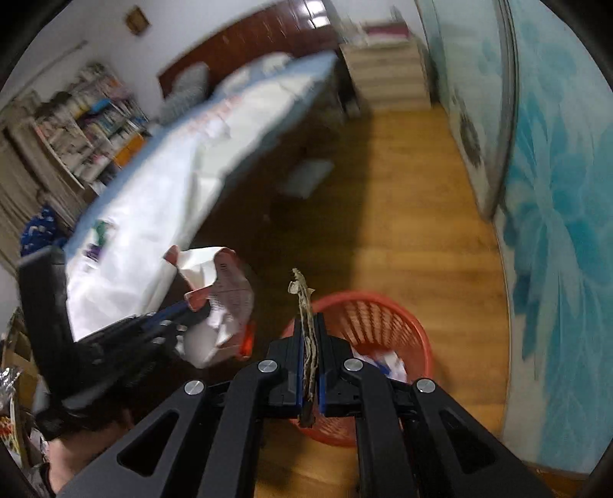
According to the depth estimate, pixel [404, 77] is one hundred eight centimetres from the camera.
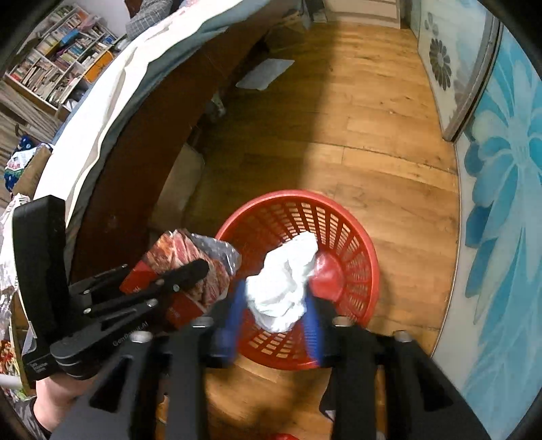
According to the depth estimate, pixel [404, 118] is fifty-four centimetres from the camera.
